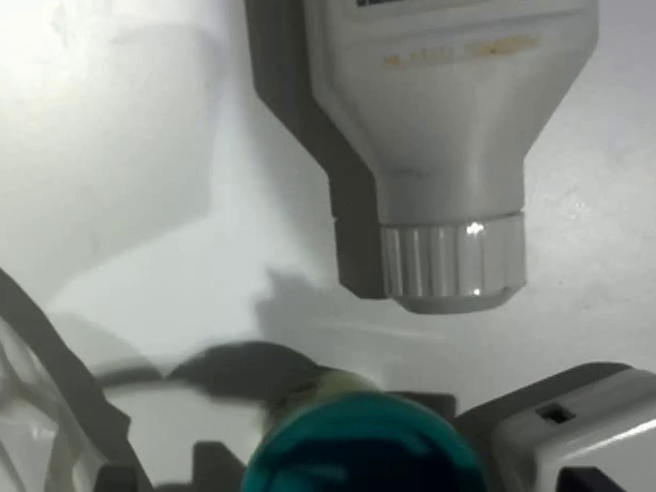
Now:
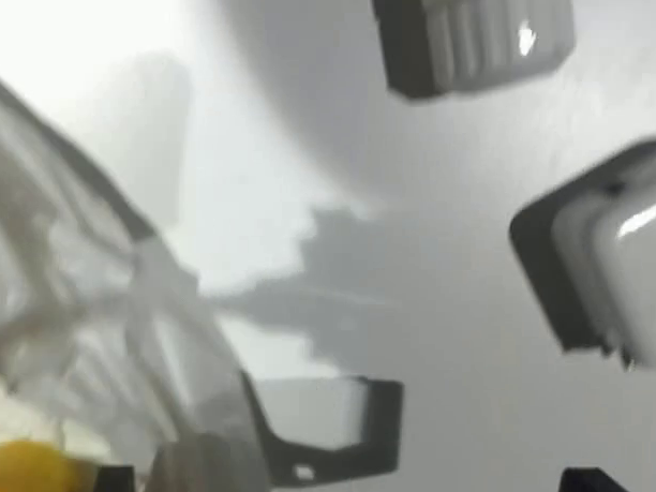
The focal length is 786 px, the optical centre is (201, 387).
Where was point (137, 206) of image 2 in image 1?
[73, 355]
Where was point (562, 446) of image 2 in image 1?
out of view
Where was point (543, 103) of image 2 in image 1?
[495, 315]
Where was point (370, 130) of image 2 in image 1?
[320, 317]
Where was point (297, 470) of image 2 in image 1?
out of view
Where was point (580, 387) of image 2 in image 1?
out of view
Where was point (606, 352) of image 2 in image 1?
out of view
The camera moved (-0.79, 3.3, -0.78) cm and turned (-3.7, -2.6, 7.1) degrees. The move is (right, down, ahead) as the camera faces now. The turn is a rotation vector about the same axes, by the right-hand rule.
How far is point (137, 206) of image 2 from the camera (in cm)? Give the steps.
Same point in image 1: (73, 355)
Lens distortion: small
Without the rotation = (73, 355) rotated by (3.7, 2.6, -7.1) degrees = (103, 318)
Disparity in y = 318 − 206 = 112 px
Pixels from centre = 318 − 387 = -69 px
Depth = (focal length × move down − pixels from centre × move ahead) ÷ disparity = (786 × 3.3 − (-69) × (-0.78)) ÷ 112 = (2593.8 − 53.82) ÷ 112 = 2539.98 ÷ 112 = 22.7 cm
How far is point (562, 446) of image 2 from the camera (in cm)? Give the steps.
Same point in image 1: out of view, so can't triangulate
Depth by eye ≈ 23.8 cm
